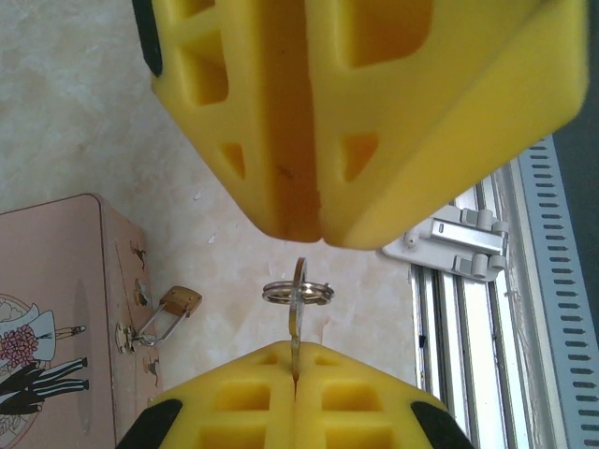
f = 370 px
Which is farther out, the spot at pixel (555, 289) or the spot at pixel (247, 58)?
spot at pixel (555, 289)
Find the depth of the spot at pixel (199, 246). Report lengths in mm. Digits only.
368
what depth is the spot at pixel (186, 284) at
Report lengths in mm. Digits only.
356
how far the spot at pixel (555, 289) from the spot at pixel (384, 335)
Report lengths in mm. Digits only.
165
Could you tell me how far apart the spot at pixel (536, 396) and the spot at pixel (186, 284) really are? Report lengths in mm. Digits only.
325
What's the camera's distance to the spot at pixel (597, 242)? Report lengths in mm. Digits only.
349
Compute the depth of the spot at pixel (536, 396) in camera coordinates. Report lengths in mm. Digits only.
309
